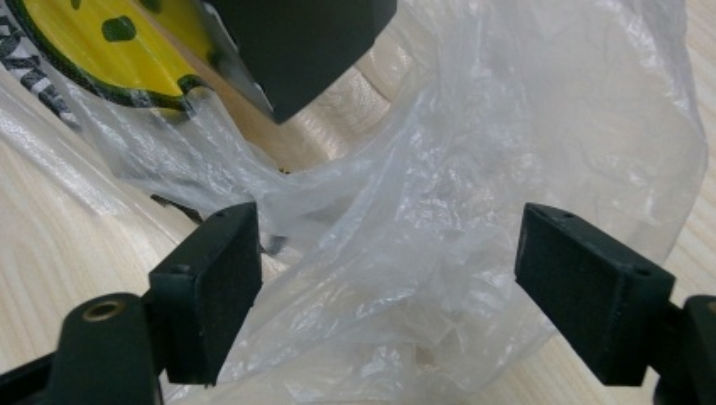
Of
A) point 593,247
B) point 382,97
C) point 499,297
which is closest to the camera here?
point 593,247

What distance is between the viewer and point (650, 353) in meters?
0.066

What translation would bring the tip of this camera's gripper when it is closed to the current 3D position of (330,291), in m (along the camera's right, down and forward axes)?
(-0.021, 0.033, 0.049)

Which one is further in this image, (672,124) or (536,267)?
(672,124)

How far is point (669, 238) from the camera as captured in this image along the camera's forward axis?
0.160 meters

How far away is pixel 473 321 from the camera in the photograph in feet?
0.508

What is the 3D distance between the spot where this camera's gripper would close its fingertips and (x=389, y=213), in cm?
5.6

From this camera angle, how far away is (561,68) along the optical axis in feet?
0.589

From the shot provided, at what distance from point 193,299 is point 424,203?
123mm

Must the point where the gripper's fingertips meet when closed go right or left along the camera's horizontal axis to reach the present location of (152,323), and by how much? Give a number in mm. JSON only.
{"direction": "left", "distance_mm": 45}

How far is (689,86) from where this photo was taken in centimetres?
17.3

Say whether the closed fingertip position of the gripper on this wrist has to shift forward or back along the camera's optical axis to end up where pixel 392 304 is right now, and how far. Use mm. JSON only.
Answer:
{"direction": "forward", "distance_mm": 47}

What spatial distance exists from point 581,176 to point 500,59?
6.8 cm

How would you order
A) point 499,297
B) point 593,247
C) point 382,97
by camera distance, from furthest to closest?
point 382,97 > point 499,297 > point 593,247

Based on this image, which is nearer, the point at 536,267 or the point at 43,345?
the point at 536,267

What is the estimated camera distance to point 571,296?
7.8 cm

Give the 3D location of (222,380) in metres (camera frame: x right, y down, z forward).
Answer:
(-0.057, 0.075, 0.152)

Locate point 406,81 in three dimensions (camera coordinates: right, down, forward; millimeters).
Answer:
(24, -59, 180)

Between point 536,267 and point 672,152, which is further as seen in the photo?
point 672,152

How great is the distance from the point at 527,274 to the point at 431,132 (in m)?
0.097

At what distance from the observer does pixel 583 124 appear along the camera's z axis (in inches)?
6.85

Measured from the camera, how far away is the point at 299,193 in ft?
0.539

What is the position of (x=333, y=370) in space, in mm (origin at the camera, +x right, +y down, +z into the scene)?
(-10, 70, 152)

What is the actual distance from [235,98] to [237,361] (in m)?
0.124

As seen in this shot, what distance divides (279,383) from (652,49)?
23.1 cm

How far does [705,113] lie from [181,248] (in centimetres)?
22.6

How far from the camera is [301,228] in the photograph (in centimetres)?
16.7
